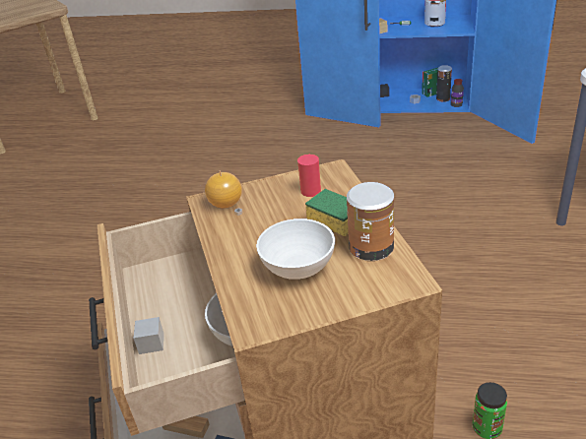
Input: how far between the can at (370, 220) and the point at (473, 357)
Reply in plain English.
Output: approx 645 millimetres
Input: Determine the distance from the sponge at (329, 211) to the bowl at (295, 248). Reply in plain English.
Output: About 89 millimetres apart.
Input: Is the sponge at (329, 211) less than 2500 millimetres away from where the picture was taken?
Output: Yes.
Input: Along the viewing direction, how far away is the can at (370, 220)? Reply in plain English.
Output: Approximately 974 millimetres.
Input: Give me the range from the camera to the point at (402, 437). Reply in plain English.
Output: I'd estimate 1139 millimetres.
